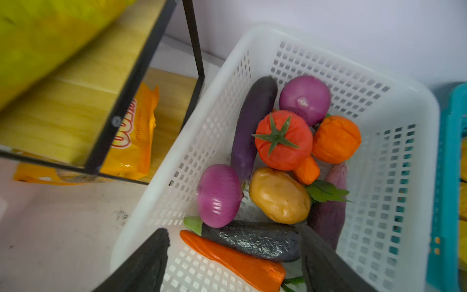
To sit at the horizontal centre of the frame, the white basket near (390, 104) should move left.
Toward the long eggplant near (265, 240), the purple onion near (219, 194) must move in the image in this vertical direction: down.
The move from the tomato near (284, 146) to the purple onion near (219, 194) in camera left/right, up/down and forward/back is 80 millimetres to the left, 53 millimetres down and 6 millimetres back.
